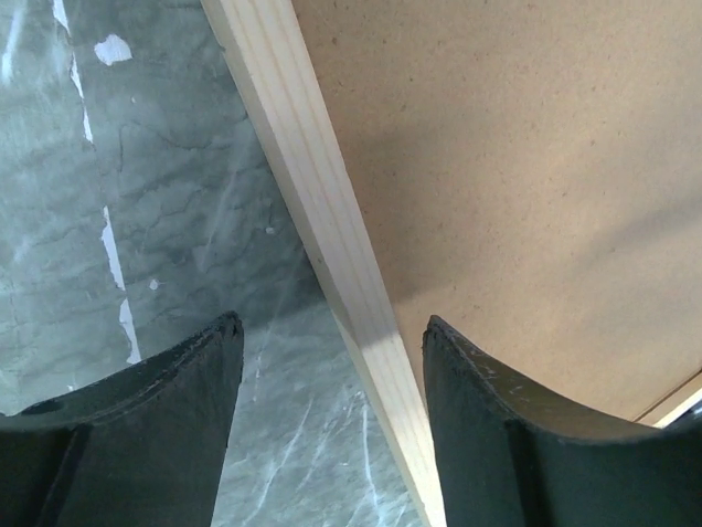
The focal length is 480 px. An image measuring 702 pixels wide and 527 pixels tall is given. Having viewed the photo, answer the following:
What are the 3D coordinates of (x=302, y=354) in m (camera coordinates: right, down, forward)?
(-0.017, 0.032, 0.170)

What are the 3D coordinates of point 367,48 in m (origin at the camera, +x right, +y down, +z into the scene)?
(0.004, -0.057, 0.126)

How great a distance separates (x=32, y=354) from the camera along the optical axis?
0.128 meters

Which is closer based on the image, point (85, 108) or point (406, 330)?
point (85, 108)

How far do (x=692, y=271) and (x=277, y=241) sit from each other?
0.758 feet

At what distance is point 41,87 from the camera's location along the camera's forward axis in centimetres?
10.4

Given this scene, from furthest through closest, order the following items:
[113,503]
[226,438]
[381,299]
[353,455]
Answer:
[353,455]
[381,299]
[226,438]
[113,503]

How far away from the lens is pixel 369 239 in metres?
0.152

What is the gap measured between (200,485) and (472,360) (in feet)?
0.216

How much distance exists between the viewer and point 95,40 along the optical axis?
105mm

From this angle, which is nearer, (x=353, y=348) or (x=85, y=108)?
(x=85, y=108)

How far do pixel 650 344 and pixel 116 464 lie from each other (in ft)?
0.936

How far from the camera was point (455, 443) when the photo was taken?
0.098 meters

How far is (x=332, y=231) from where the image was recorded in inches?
5.33

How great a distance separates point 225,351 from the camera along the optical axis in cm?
12.3

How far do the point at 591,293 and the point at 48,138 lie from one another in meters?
0.215

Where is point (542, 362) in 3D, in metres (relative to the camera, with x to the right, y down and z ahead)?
(0.091, 0.047, 0.225)

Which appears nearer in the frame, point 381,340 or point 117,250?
point 117,250

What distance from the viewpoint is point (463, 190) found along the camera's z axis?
159 mm

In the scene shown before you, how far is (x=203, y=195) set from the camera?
13.0 cm

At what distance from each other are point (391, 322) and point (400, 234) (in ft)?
0.095

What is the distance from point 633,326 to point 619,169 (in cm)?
10.1

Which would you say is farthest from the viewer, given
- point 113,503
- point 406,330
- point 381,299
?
point 406,330
